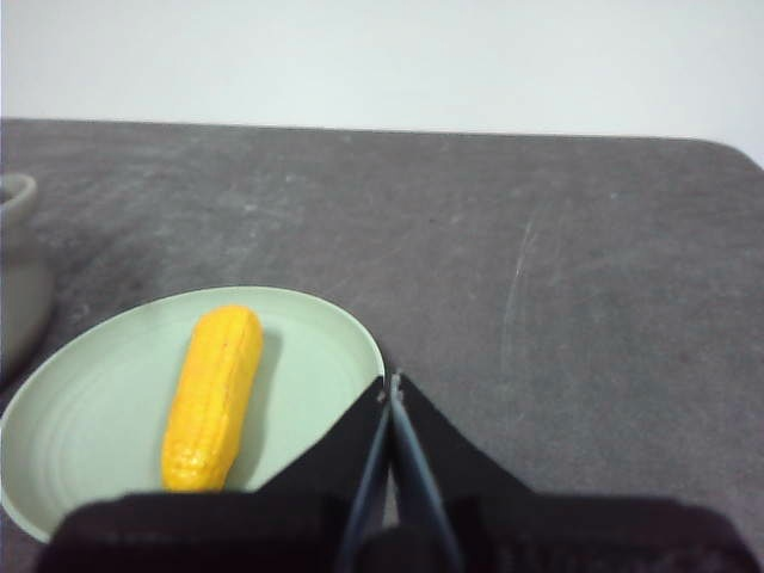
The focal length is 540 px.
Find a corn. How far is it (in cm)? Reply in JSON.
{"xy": [203, 436], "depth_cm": 25.2}
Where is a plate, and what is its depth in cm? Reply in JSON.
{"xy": [84, 424], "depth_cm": 30.0}
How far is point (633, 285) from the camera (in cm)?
42.2
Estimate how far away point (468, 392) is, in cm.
32.5
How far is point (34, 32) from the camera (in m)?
0.751
